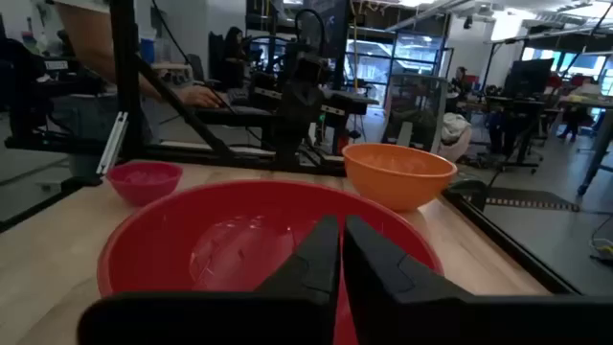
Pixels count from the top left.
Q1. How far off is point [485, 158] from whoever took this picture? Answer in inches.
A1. 151.5

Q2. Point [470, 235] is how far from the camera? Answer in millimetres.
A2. 539

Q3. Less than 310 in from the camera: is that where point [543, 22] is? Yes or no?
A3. yes

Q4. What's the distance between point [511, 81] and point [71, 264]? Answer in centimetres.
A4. 444.3

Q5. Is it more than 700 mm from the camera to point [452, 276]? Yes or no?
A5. no

